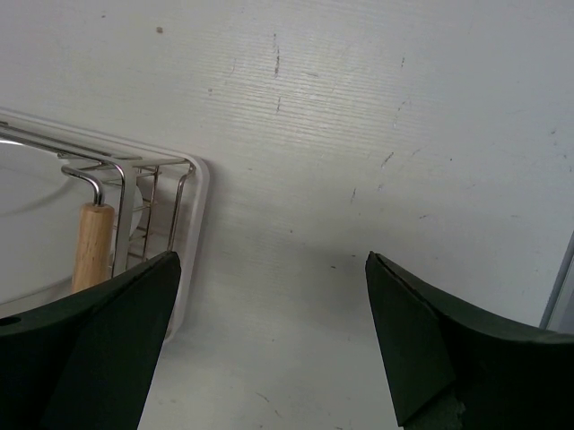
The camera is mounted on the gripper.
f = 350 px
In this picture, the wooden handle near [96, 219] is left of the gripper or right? left
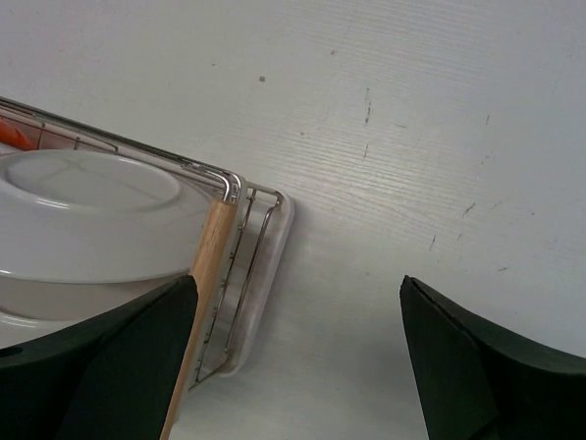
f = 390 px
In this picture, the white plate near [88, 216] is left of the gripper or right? left
